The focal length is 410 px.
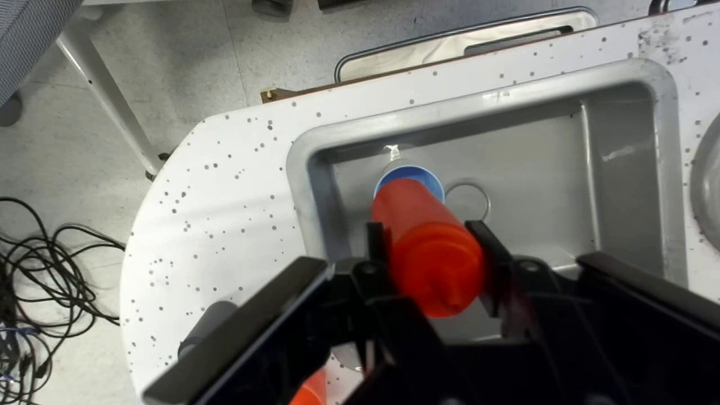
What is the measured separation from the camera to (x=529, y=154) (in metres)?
0.333

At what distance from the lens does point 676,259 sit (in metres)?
0.273

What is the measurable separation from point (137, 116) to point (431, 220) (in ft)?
2.887

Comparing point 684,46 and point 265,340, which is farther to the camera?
point 684,46

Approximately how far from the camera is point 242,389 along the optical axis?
0.080 m

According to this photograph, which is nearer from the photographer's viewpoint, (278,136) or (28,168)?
(278,136)

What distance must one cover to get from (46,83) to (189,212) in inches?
31.60

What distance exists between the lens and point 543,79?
0.257m

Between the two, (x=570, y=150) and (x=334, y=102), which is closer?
(x=334, y=102)

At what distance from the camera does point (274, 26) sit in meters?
0.800

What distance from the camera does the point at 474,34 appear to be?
0.375 metres

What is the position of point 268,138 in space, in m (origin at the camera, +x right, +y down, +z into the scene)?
(-0.062, -0.044, 0.282)

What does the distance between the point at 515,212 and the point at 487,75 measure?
131 mm

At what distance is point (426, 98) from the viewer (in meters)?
0.266

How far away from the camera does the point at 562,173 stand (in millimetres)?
333

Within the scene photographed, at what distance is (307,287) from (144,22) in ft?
2.948

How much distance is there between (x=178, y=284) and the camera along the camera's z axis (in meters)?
0.310

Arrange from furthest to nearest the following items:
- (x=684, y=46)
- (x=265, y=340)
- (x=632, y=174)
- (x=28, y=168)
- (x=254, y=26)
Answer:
(x=28, y=168)
(x=254, y=26)
(x=632, y=174)
(x=684, y=46)
(x=265, y=340)

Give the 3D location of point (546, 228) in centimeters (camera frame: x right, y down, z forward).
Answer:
(15.5, 2.1, 34.3)

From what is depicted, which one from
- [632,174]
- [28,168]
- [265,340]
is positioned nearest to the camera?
[265,340]

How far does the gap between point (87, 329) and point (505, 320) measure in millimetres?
1140

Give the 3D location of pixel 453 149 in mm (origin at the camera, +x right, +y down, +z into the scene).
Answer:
(76, -43, 337)

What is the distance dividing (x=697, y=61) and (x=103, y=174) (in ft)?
3.244
